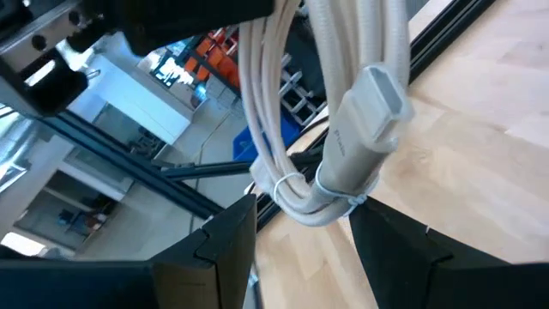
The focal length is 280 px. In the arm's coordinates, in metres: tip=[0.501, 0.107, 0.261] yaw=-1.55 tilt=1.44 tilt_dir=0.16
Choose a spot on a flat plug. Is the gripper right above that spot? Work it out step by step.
Flat plug: pixel (377, 99)
Where the gripper would land: (314, 211)
Offset right in the image ~ 0.046 m
Offset up in the image ~ -0.017 m (as if seen from straight overhead; perspective puts the point's pixel above the landing spot)
Image right, in the arm's axes = (cos(yaw), sin(yaw)) = (cos(-1.55), sin(-1.55)) = (0.021, -1.000)
Image up, in the arm's axes = (-sin(yaw), cos(yaw)) = (1.000, 0.021)
Move = offset right * image right + offset up * image up = 0.046 * (0.021, -1.000) + (-0.017) * (1.000, 0.021) = (-0.016, -0.046) m
Goal = tip + move = (0.501, 0.107) + (-0.016, -0.046) = (0.485, 0.061) m
Length of the move = sqrt((-0.016)**2 + (-0.046)**2) = 0.049 m
Lined up (within 0.02 m)? 0.049 >= 0.02, so no
